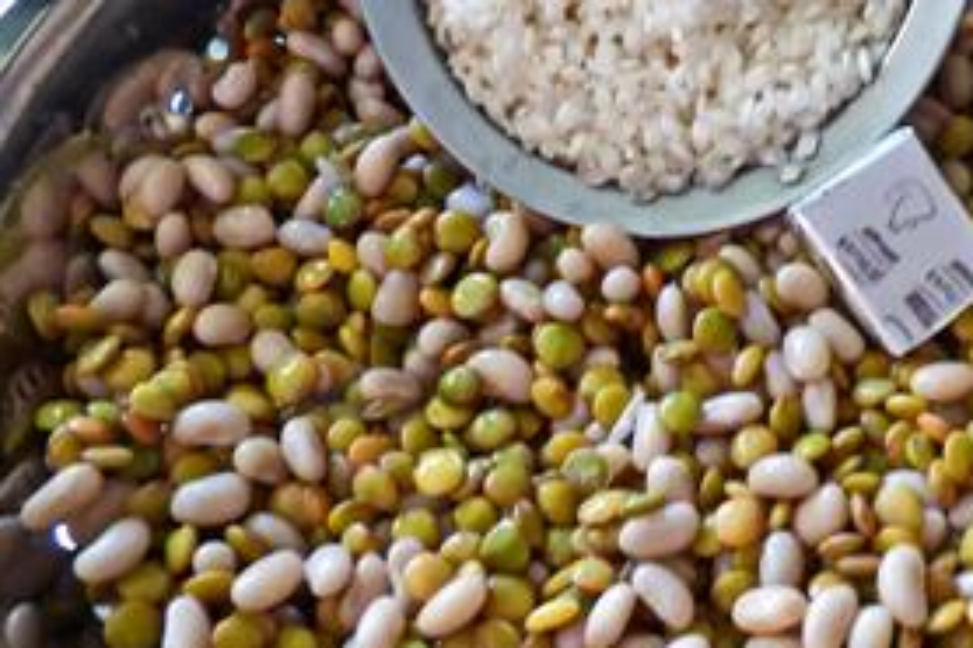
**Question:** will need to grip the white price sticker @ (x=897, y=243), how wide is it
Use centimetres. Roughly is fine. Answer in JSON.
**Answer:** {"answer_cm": 2}

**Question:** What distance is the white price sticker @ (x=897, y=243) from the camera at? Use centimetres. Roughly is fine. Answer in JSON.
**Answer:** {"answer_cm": 39}

